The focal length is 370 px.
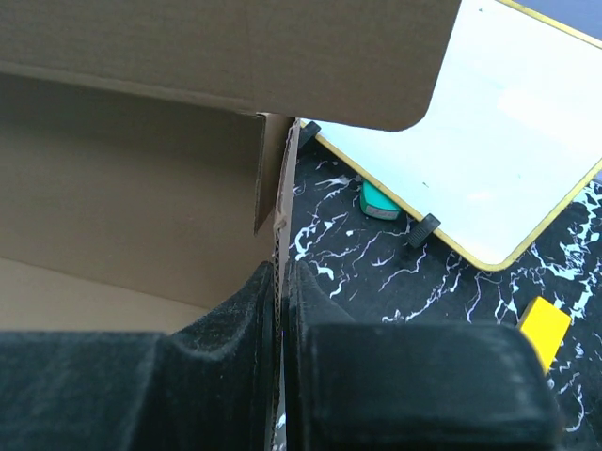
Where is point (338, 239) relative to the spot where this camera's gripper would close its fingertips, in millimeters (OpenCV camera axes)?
(41, -8, 186)

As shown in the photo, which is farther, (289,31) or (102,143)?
(102,143)

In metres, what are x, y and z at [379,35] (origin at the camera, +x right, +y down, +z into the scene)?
(0.019, -0.046, 0.088)

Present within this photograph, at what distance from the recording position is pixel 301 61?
0.10m

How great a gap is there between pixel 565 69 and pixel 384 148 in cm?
16.3

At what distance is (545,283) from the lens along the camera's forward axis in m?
0.33

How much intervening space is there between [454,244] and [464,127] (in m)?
0.11

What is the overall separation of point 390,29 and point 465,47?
31.4 cm

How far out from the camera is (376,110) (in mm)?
100

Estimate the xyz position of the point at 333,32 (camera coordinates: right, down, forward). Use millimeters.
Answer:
(8, -48, 89)

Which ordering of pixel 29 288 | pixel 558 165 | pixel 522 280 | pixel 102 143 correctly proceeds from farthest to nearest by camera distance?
pixel 522 280 → pixel 558 165 → pixel 29 288 → pixel 102 143

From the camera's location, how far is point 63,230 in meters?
0.23

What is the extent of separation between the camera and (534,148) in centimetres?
30.6

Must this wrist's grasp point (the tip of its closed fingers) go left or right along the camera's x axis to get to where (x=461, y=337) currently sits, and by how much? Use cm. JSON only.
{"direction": "right", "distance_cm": 2.2}

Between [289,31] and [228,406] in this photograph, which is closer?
[228,406]

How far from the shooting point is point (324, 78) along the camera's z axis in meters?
0.10

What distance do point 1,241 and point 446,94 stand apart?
1.231 feet

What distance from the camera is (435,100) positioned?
343 millimetres

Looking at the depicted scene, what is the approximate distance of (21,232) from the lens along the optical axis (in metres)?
0.24

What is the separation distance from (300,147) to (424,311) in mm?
190

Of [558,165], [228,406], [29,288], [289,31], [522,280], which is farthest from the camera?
[522,280]

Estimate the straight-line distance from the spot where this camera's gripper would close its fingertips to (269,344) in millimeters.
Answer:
47

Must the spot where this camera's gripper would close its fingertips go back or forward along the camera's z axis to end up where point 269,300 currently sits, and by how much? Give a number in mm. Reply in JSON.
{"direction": "back", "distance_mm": 34}

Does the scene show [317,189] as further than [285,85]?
Yes

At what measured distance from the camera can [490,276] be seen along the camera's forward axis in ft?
1.07

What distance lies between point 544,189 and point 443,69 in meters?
0.14

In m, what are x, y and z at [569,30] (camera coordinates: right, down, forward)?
(0.231, -0.171, 0.316)
